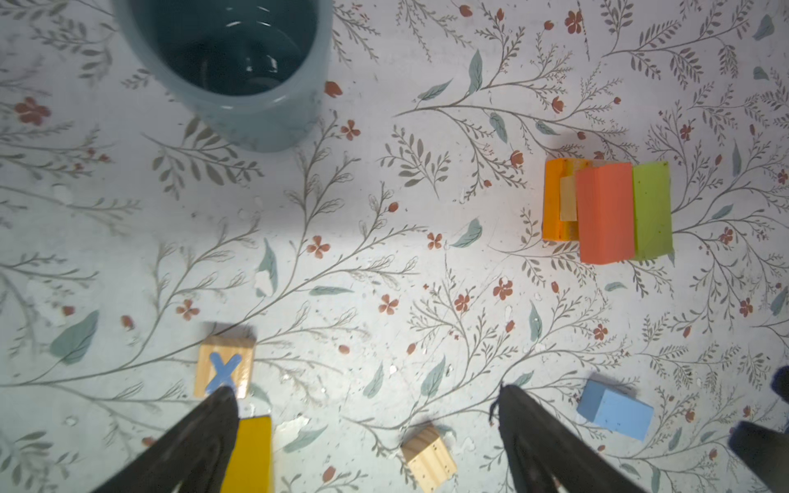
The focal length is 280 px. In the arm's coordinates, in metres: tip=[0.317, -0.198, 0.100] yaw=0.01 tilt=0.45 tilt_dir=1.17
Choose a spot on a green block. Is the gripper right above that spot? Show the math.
Green block: at (650, 173)
Spot straight below the gripper: (341, 314)
Gap right in the picture ≈ 0.202 m
Gap up in the picture ≈ 0.089 m
Picture right, in the arm's axes = (cos(yaw), sin(yaw)) = (cos(0.01), sin(0.01)) = (1.000, 0.010)
Picture up, in the arm's axes = (-sin(yaw), cos(yaw)) = (-0.010, 1.000)
Move = gap right × picture right + gap up × picture up = 0.202 × (1.000, 0.010) + 0.089 × (-0.010, 1.000) = (0.201, 0.091) m
New position = tip + move = (0.317, -0.198) + (0.201, 0.091) = (0.518, -0.107) m
Length of the move = √(0.201² + 0.091²) = 0.221 m
Lined up (within 0.02 m)? 0.221 ≥ 0.02, so no
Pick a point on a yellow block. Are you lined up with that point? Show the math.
Yellow block: at (250, 475)
Spot straight below the gripper: (341, 314)
Gap right in the picture ≈ -0.056 m
Gap up in the picture ≈ -0.081 m
Picture right, in the arm's axes = (cos(yaw), sin(yaw)) = (cos(0.01), sin(0.01)) = (1.000, 0.010)
Picture up, in the arm's axes = (-sin(yaw), cos(yaw)) = (-0.010, 1.000)
Move = gap right × picture right + gap up × picture up = -0.056 × (1.000, 0.010) + (-0.081) × (-0.010, 1.000) = (-0.055, -0.082) m
New position = tip + move = (0.317, -0.198) + (-0.055, -0.082) = (0.262, -0.280) m
Length of the move = √((-0.055)² + (-0.082)²) = 0.099 m
Lined up (within 0.02 m)? 0.099 ≥ 0.02, so no
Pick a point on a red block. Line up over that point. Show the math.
Red block: at (604, 185)
Spot straight below the gripper: (341, 314)
Gap right in the picture ≈ 0.165 m
Gap up in the picture ≈ 0.080 m
Picture right, in the arm's axes = (cos(yaw), sin(yaw)) = (cos(0.01), sin(0.01)) = (1.000, 0.010)
Picture up, in the arm's axes = (-sin(yaw), cos(yaw)) = (-0.010, 1.000)
Move = gap right × picture right + gap up × picture up = 0.165 × (1.000, 0.010) + 0.080 × (-0.010, 1.000) = (0.164, 0.082) m
New position = tip + move = (0.317, -0.198) + (0.164, 0.082) = (0.481, -0.116) m
Length of the move = √(0.164² + 0.082²) = 0.183 m
Lined up before the move (within 0.02 m)? 0.183 ≥ 0.02, so no
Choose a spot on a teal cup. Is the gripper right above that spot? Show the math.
Teal cup: at (236, 55)
Spot straight below the gripper: (341, 314)
Gap right in the picture ≈ -0.059 m
Gap up in the picture ≈ 0.151 m
Picture right, in the arm's axes = (cos(yaw), sin(yaw)) = (cos(0.01), sin(0.01)) = (1.000, 0.010)
Picture up, in the arm's axes = (-sin(yaw), cos(yaw)) = (-0.010, 1.000)
Move = gap right × picture right + gap up × picture up = -0.059 × (1.000, 0.010) + 0.151 × (-0.010, 1.000) = (-0.061, 0.150) m
New position = tip + move = (0.317, -0.198) + (-0.061, 0.150) = (0.256, -0.048) m
Length of the move = √((-0.061)² + 0.150²) = 0.162 m
Lined up (within 0.02 m)? 0.162 ≥ 0.02, so no
